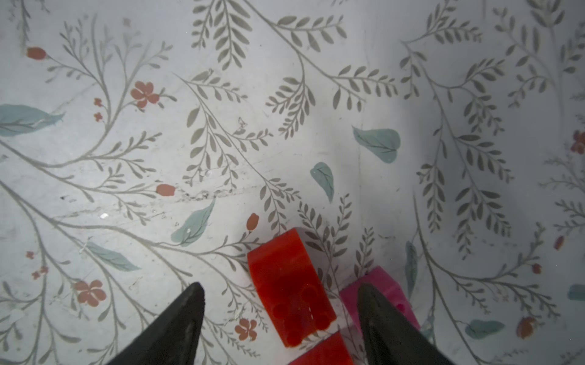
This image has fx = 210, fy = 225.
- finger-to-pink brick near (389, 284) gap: 2.5 inches
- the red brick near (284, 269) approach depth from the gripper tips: 0.6 inches
